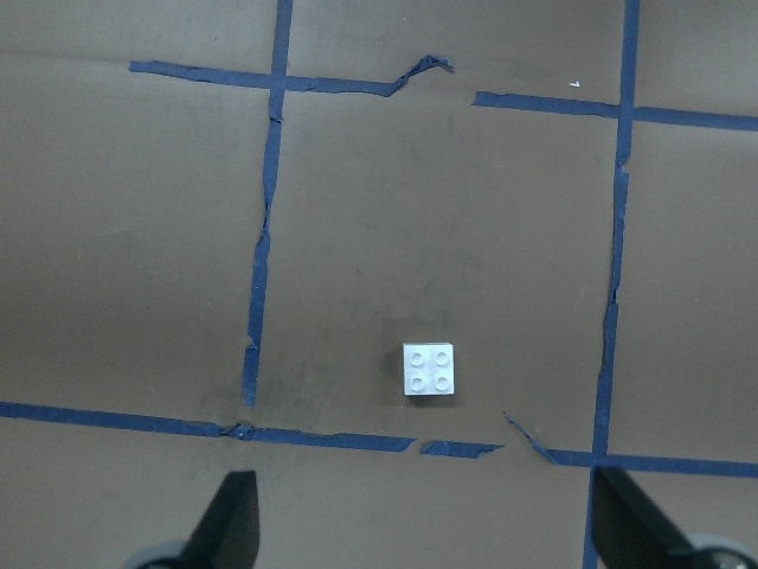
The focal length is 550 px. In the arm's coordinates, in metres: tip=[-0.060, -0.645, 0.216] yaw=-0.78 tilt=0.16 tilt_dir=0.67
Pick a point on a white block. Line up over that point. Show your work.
White block: pixel (428, 362)
Going straight down, the gripper lands at: (395, 390)
Gap right in the image ≈ 0.021 m
Gap up in the image ≈ 0.020 m
Image right, in the arm's axes = (cos(yaw), sin(yaw)) = (cos(-0.78), sin(-0.78)) = (0.711, -0.703)
Image up, in the arm's axes = (-sin(yaw), cos(yaw)) = (0.703, 0.711)
Move = gap right · image right + gap up · image up = 0.021 · (0.711, -0.703) + 0.020 · (0.703, 0.711) = (0.029, -0.001) m
Target = tip + move = (-0.060, -0.645) + (0.029, -0.001) = (-0.031, -0.646) m
Distance to move = √(0.029² + (-0.001)²) = 0.029 m
Lined up to begin with (within 0.02 m)? 0.029 ≥ 0.02, so no
